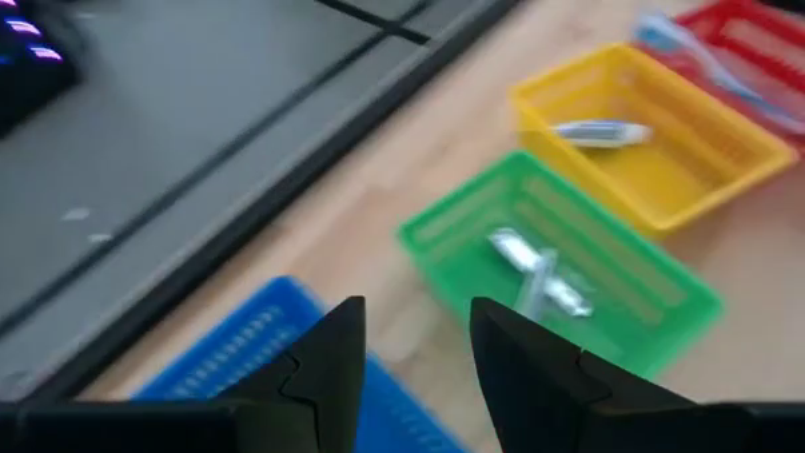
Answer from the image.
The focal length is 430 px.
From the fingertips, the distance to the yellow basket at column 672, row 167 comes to 326mm.
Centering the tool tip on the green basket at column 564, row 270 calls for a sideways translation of 116mm to the right.
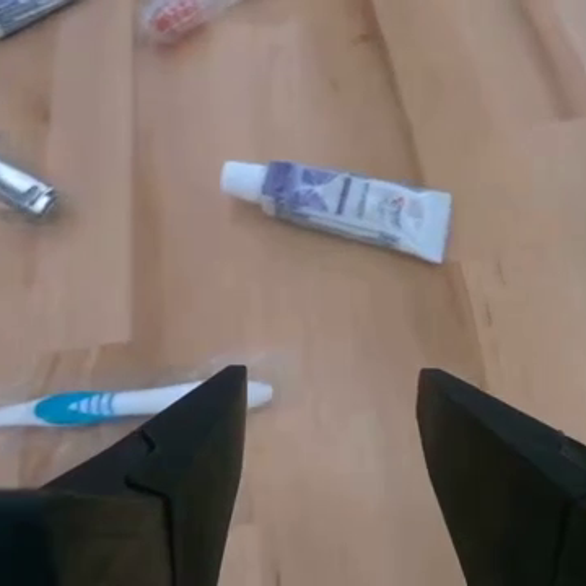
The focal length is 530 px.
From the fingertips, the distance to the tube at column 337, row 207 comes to 129mm.
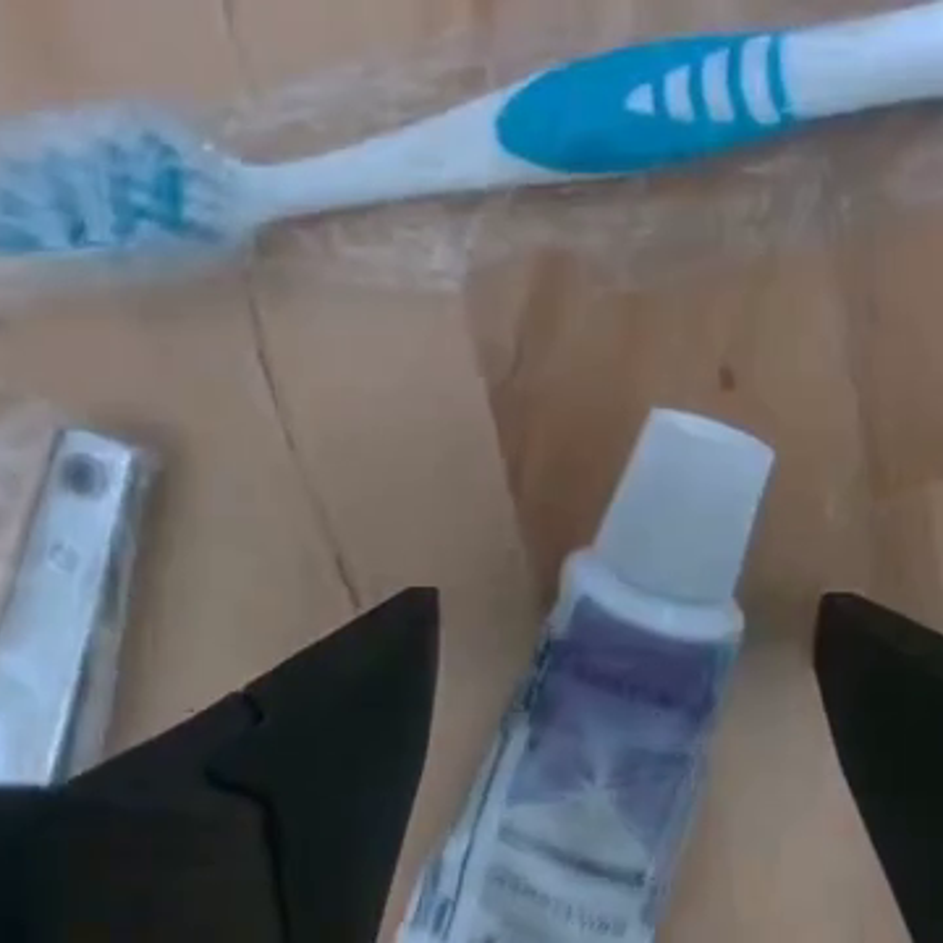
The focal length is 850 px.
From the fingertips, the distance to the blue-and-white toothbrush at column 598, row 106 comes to 62mm.
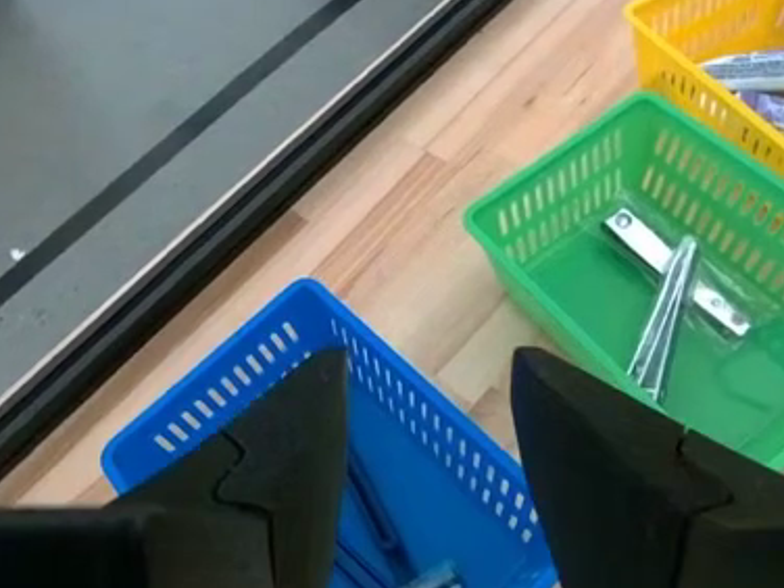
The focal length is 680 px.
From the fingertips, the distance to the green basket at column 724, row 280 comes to 254mm.
